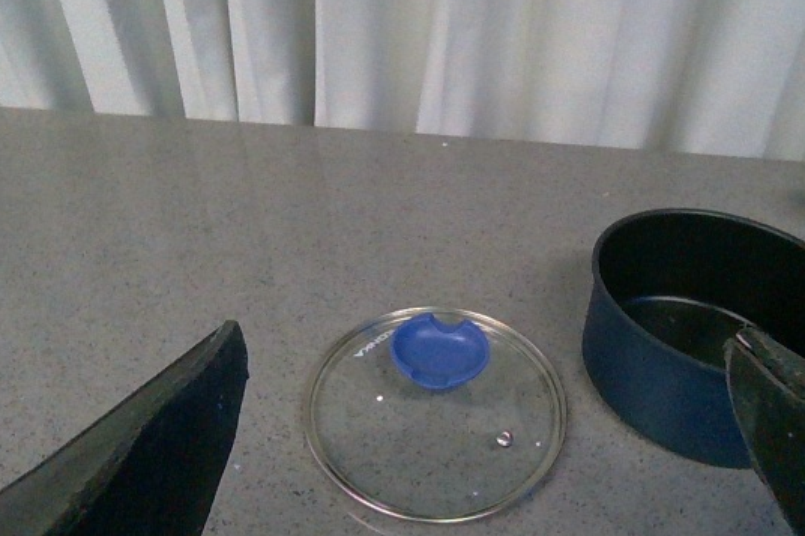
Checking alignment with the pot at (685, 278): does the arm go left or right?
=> right
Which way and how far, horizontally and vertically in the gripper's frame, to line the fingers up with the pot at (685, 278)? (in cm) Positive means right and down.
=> [19.5, 20.4]
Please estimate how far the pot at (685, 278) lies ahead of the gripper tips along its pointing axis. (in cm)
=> 30.5
